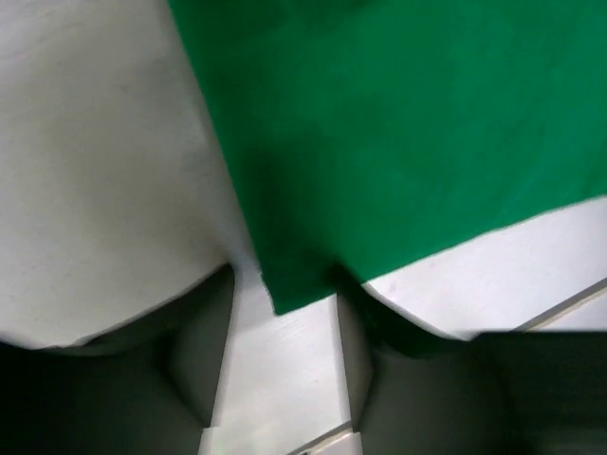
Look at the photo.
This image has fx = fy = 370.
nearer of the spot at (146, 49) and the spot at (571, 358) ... spot at (571, 358)
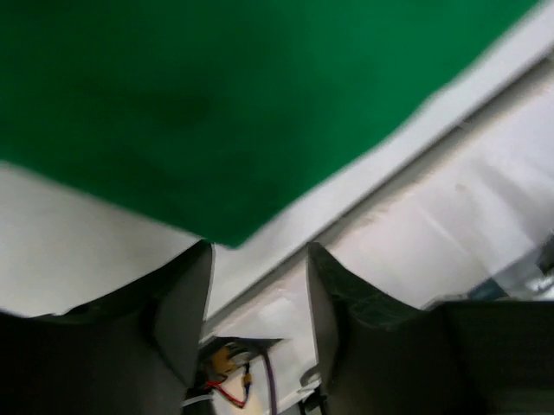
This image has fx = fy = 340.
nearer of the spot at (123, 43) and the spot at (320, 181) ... spot at (123, 43)
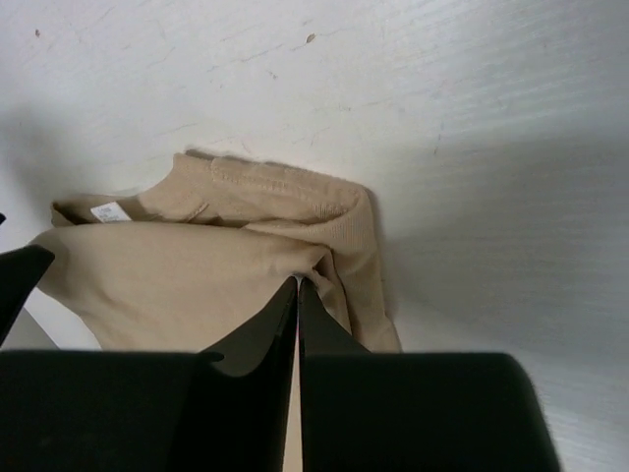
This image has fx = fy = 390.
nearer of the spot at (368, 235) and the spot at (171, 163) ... spot at (368, 235)
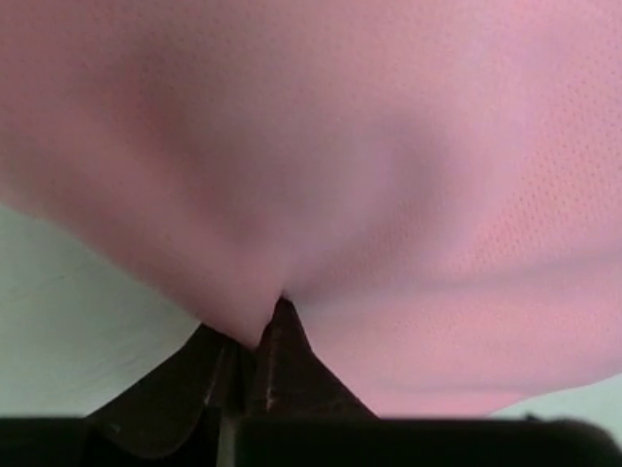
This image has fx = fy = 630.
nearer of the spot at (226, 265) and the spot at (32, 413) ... spot at (226, 265)
